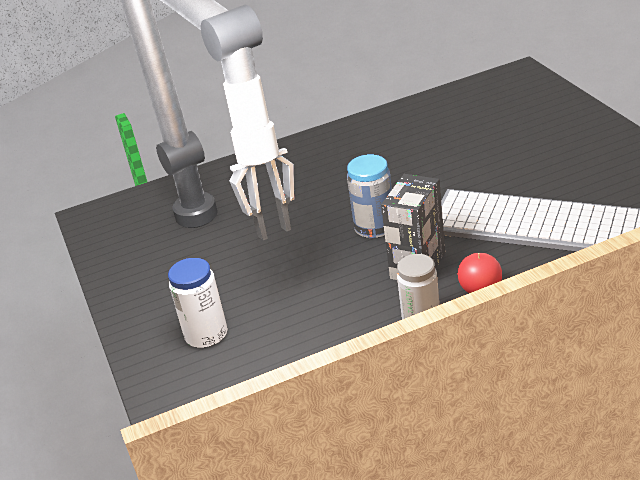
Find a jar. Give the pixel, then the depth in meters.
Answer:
(197, 302), 1.531 meters

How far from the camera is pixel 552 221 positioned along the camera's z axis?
5.611 feet

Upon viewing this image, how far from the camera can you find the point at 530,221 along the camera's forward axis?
1.719m

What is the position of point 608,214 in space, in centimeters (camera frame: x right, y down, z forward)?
(50.4, -4.5, 170.4)

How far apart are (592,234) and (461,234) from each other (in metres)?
0.224

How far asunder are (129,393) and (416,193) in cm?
55.9

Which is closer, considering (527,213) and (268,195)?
(527,213)

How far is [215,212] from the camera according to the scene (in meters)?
1.893

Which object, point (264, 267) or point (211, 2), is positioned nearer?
point (211, 2)

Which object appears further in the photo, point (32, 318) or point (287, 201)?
point (32, 318)

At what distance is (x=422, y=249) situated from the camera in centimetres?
160.1

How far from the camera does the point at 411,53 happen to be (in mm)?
4344

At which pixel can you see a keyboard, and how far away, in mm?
(533, 220), 1725 mm

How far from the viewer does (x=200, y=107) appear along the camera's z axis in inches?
165.49

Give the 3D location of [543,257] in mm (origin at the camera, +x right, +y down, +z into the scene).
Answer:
(381, 30, 1660)

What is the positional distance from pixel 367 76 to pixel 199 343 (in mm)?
2812

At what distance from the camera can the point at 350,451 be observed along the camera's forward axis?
1026mm

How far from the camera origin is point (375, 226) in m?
1.748

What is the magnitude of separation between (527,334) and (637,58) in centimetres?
327.8
